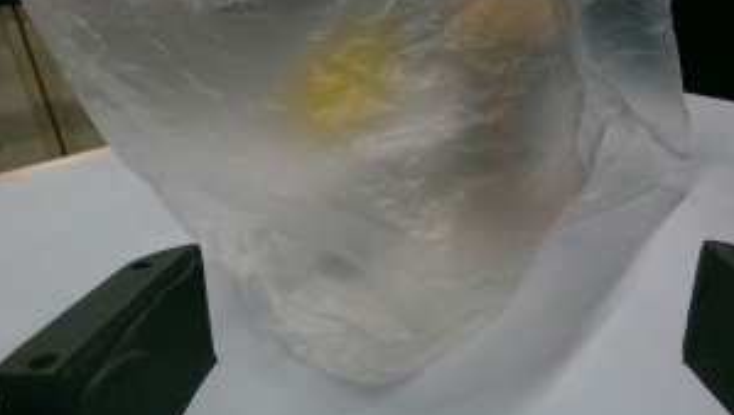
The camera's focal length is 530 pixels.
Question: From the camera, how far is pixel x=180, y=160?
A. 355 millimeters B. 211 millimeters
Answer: B

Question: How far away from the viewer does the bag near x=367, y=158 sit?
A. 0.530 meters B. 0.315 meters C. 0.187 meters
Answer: C

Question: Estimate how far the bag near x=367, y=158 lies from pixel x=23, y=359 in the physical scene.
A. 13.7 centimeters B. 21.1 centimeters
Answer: A

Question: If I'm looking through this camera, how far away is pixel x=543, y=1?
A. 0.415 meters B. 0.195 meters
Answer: B

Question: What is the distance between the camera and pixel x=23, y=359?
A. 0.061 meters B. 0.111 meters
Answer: A

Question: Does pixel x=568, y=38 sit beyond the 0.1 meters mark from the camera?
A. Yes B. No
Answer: A

